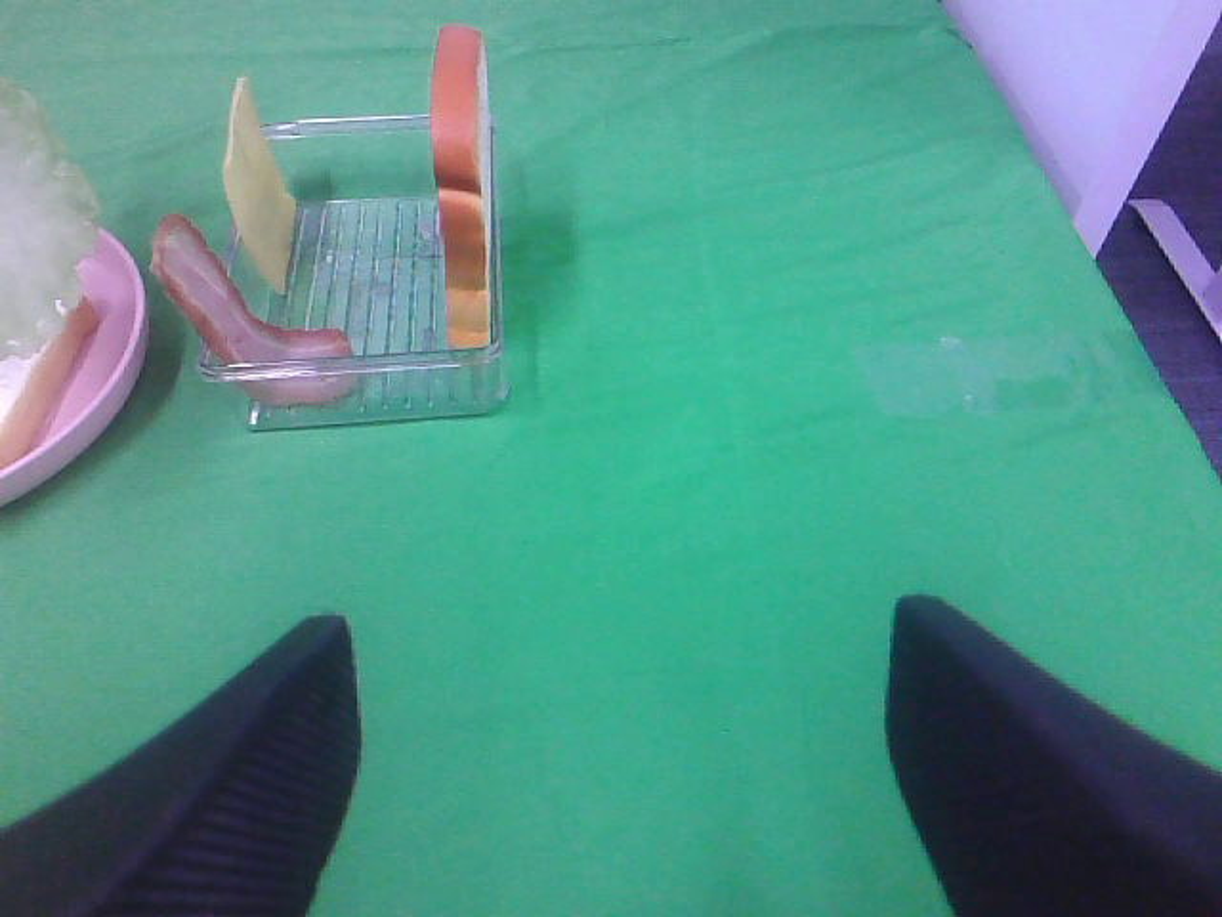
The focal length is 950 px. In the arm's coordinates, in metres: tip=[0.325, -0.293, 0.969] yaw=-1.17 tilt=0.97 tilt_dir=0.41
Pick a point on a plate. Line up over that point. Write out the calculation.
Plate: pixel (107, 363)
Spot straight below the gripper: below the image
Error right in the image ≈ -0.240 m
Error up in the image ≈ 0.252 m
Image right, in the arm's axes = (cos(yaw), sin(yaw)) = (cos(-1.17), sin(-1.17)) = (0.390, -0.921)
Image up, in the arm's axes = (-sin(yaw), cos(yaw)) = (0.921, 0.390)
Move = error right * image right + error up * image up = -0.240 * (0.390, -0.921) + 0.252 * (0.921, 0.390) = (0.138, 0.319) m
Target = tip + move = (0.325, -0.293) + (0.138, 0.319) = (0.463, 0.026) m
Length of the move = sqrt(0.138^2 + 0.319^2) = 0.348 m
Lined up before moving (within 0.02 m)? 0.348 >= 0.02, so no
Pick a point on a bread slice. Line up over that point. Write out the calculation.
Bread slice: pixel (41, 377)
Spot straight below the gripper: below the image
Error right in the image ≈ -0.260 m
Error up in the image ≈ 0.234 m
Image right, in the arm's axes = (cos(yaw), sin(yaw)) = (cos(-1.17), sin(-1.17)) = (0.390, -0.921)
Image up, in the arm's axes = (-sin(yaw), cos(yaw)) = (0.921, 0.390)
Move = error right * image right + error up * image up = -0.260 * (0.390, -0.921) + 0.234 * (0.921, 0.390) = (0.114, 0.331) m
Target = tip + move = (0.325, -0.293) + (0.114, 0.331) = (0.439, 0.038) m
Length of the move = sqrt(0.114^2 + 0.331^2) = 0.350 m
Lined up before moving (within 0.02 m)? 0.350 >= 0.02, so no
